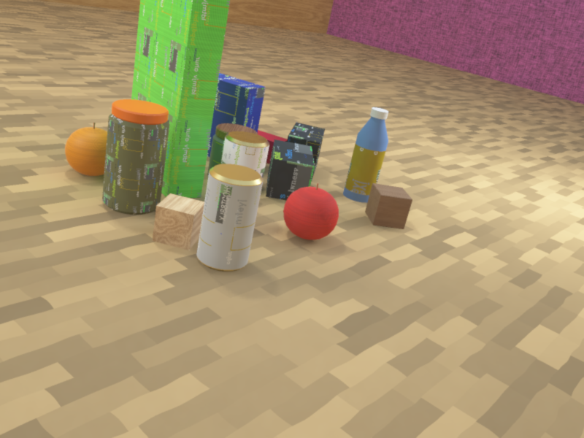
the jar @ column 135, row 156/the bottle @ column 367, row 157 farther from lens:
The bottle.
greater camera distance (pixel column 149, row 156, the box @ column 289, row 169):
The box @ column 289, row 169.
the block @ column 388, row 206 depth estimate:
95 centimeters.
